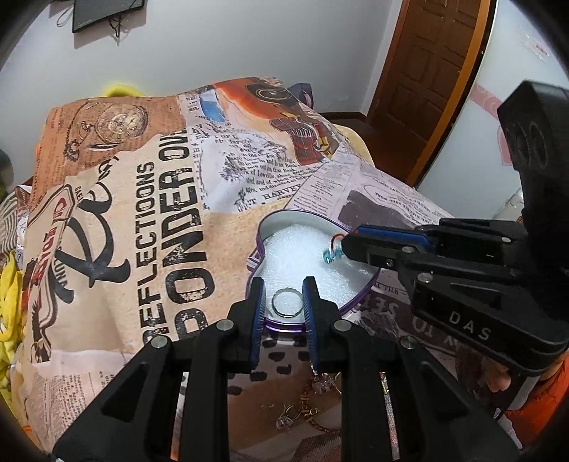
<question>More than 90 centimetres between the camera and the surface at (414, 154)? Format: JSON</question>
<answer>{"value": true}</answer>
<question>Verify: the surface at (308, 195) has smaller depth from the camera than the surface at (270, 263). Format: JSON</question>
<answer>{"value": false}</answer>
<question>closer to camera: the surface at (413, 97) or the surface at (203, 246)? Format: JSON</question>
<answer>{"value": "surface at (203, 246)"}</answer>
